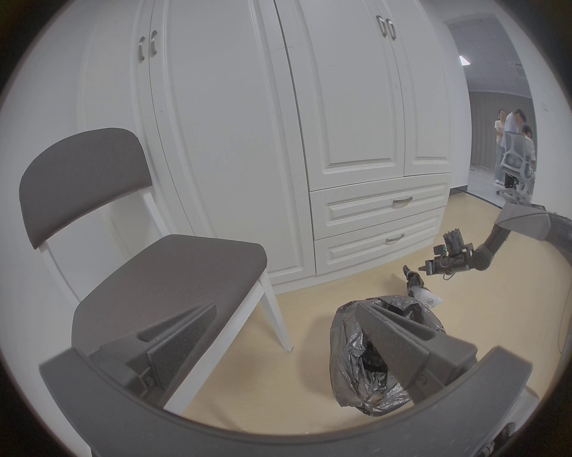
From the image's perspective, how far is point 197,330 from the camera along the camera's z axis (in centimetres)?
6.8

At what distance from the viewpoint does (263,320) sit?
57.6cm

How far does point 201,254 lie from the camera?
0.268m

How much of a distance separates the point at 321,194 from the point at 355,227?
0.664 ft

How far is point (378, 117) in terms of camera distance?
1.264ft

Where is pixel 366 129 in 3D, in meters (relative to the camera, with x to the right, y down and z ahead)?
(0.257, -0.316, 0.402)

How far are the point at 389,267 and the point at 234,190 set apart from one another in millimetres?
795

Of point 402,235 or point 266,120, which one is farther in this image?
point 402,235

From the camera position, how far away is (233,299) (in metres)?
0.178

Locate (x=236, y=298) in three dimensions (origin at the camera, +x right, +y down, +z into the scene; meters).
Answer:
(-0.063, 0.088, 0.182)

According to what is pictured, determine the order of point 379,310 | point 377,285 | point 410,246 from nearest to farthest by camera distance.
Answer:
point 379,310 < point 377,285 < point 410,246

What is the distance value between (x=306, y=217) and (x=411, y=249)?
2.193 ft

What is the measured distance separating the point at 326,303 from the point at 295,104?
716mm

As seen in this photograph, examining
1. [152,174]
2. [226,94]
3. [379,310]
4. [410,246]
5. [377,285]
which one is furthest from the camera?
[410,246]

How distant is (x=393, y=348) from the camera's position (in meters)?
0.050

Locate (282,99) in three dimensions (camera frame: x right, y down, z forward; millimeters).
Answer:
(-7, -350, 340)

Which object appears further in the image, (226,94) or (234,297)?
(226,94)

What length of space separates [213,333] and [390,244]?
762 mm

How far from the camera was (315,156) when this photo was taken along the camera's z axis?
42.5 cm

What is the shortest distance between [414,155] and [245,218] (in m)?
0.685

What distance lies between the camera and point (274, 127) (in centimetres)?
37.4

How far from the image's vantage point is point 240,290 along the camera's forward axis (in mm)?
192

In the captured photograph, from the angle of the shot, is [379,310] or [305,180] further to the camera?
[305,180]
